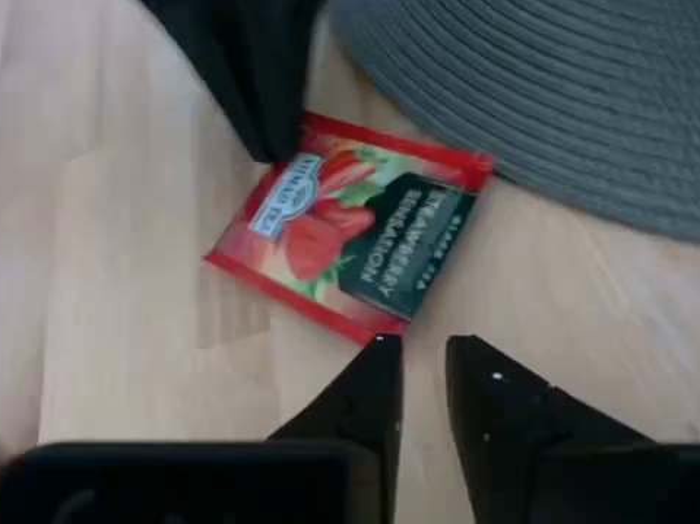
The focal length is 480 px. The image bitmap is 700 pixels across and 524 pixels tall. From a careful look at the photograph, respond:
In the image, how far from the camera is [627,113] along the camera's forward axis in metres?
0.127

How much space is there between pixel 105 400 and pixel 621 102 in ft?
0.614

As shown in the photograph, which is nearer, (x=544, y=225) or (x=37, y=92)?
(x=544, y=225)

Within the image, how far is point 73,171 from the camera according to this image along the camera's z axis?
21.3 cm

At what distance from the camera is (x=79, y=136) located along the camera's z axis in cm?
22.0

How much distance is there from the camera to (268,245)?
0.151 metres

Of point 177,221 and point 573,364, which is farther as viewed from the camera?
point 177,221

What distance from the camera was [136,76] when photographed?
0.721 feet

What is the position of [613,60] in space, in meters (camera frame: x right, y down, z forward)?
(0.076, -0.058, 0.133)

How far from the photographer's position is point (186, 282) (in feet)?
0.563

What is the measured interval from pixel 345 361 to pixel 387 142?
0.068m

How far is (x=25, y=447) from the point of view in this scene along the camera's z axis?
0.173 metres

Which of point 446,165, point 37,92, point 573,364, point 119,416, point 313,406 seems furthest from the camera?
point 37,92

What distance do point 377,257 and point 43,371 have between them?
136 millimetres

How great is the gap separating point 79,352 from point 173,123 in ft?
0.315

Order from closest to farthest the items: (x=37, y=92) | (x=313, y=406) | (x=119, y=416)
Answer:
(x=313, y=406) → (x=119, y=416) → (x=37, y=92)

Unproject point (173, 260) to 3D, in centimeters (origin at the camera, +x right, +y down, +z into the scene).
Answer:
(-6.3, -0.1, 17.7)

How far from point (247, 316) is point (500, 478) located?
0.339 ft

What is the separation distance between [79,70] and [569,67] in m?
0.221

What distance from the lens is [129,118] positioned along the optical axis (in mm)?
212

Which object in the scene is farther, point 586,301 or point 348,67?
point 348,67

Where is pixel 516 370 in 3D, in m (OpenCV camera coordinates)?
(0.029, 0.019, 0.083)

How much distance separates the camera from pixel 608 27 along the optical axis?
5.36 inches
